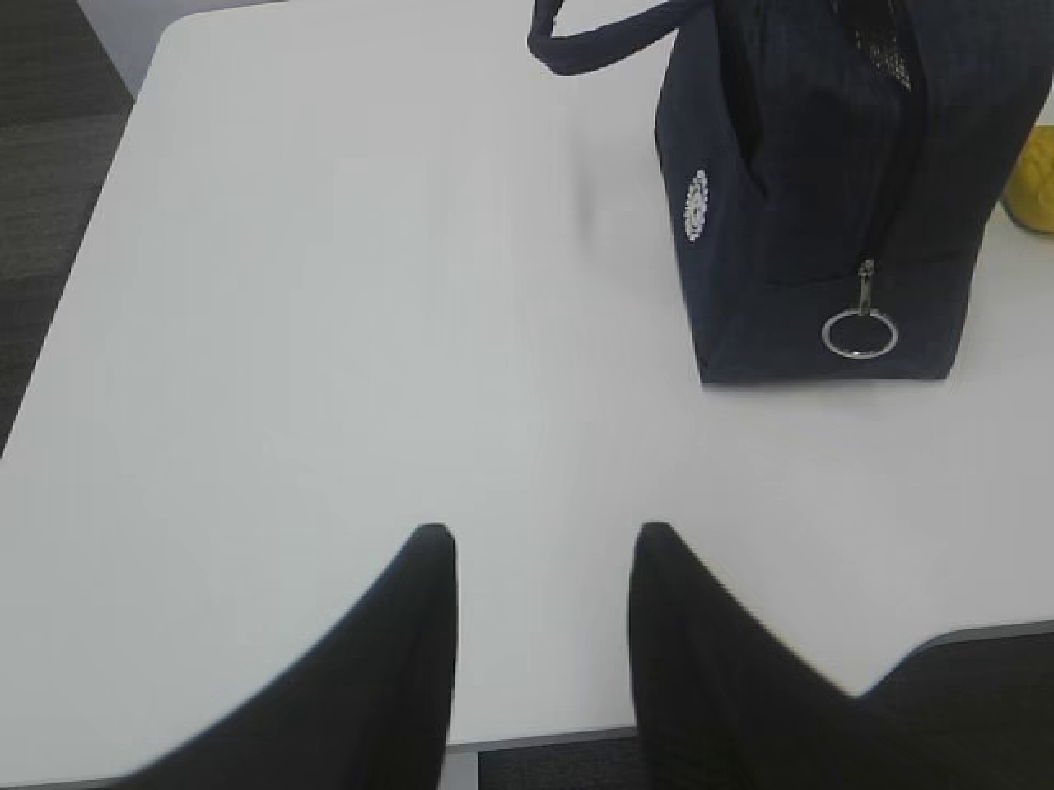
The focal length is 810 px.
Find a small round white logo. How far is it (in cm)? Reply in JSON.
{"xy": [694, 206], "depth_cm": 36.3}
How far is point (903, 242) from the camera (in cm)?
28.8
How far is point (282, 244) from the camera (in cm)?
44.7
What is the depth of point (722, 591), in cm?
9.6
